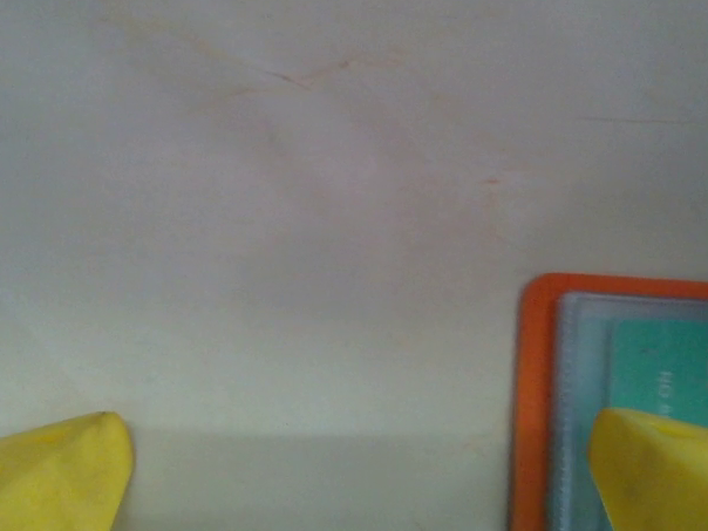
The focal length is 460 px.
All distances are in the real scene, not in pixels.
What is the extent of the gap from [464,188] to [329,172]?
31 mm

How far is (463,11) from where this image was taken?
0.348 ft

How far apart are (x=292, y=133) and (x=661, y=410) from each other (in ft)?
0.342

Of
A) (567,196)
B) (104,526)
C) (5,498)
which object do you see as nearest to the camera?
(5,498)

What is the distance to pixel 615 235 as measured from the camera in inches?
4.29

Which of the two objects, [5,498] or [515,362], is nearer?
[5,498]

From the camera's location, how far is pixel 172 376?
0.097 metres

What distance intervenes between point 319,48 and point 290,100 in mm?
14

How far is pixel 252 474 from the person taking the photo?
3.86 inches

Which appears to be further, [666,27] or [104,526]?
[666,27]

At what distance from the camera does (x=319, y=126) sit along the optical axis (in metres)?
0.102

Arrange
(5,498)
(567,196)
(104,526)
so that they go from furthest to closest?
(567,196) → (104,526) → (5,498)

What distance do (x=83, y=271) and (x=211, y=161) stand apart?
3.5 cm

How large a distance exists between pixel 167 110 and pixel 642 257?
0.375 ft

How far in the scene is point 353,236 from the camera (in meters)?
0.102

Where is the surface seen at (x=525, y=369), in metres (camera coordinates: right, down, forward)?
(0.039, 0.024, 0.105)

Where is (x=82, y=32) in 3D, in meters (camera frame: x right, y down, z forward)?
(-0.058, -0.050, 0.096)

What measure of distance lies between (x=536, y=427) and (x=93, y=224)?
10.7 cm

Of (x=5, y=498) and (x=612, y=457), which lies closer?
(x=5, y=498)

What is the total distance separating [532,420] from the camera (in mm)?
105

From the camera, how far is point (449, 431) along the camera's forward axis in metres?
0.103

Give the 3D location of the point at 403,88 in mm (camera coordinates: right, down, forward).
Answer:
(11, -40, 104)

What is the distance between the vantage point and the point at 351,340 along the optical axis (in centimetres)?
10.1
